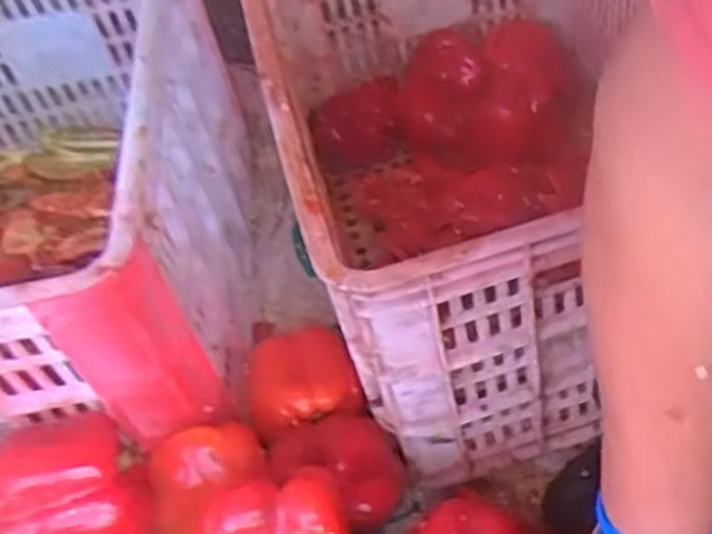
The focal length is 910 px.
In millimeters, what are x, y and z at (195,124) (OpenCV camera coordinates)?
(-142, -130, 854)

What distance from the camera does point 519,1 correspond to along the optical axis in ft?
3.315

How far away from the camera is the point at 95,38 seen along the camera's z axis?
101.1cm

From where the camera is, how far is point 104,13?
98.5 centimetres

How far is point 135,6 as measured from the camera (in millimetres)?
979

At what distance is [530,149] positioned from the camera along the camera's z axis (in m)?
0.889

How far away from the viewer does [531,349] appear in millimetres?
649

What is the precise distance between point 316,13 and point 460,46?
0.156 meters

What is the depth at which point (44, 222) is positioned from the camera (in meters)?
0.958

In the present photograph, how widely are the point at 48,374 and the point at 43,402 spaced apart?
0.089ft

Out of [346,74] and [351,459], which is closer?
[351,459]

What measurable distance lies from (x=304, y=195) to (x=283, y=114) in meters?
0.084

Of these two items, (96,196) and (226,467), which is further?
(96,196)

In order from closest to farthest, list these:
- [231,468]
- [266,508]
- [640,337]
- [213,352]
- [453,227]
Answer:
[640,337], [266,508], [231,468], [213,352], [453,227]

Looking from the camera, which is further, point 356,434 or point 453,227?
point 453,227

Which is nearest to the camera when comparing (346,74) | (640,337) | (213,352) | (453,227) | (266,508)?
(640,337)

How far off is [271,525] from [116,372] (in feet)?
0.498

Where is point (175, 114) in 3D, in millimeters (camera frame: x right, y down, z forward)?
(-150, -131, 803)

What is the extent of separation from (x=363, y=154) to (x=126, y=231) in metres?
0.420

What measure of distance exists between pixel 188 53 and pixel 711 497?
0.651m

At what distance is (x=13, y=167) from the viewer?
3.509 feet

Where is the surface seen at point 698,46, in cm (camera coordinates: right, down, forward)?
(10.6, -6.9, 26.7)

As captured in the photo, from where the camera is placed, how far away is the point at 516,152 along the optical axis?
2.923 ft
